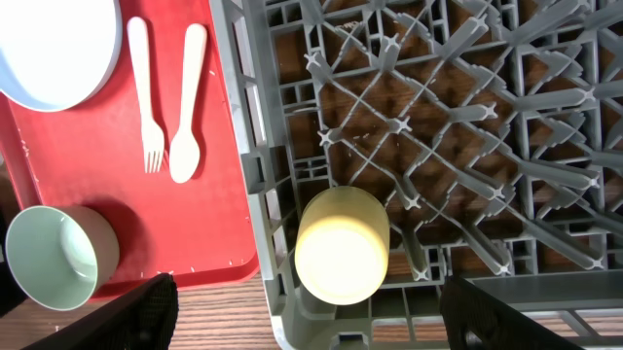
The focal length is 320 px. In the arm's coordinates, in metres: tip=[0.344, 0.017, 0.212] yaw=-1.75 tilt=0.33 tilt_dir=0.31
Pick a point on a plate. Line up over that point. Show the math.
Plate: at (49, 49)
Going straight down, the gripper lands at: (337, 203)
Offset right in the picture ≈ -0.325 m
Offset up in the picture ≈ 0.136 m
Picture right, in the arm's axes = (cos(yaw), sin(yaw)) = (cos(-1.75), sin(-1.75)) = (-0.178, -0.984)
Picture up, in the arm's axes = (-sin(yaw), cos(yaw)) = (0.984, -0.178)
Move = offset right × picture right + offset up × picture up = -0.325 × (-0.178, -0.984) + 0.136 × (0.984, -0.178) = (0.192, 0.296) m
New position = tip + move = (0.344, 0.017) + (0.192, 0.296) = (0.536, 0.313) m
Length of the move = √(0.192² + 0.296²) = 0.353 m
Already lined up (within 0.02 m)? 0.353 ≥ 0.02, so no
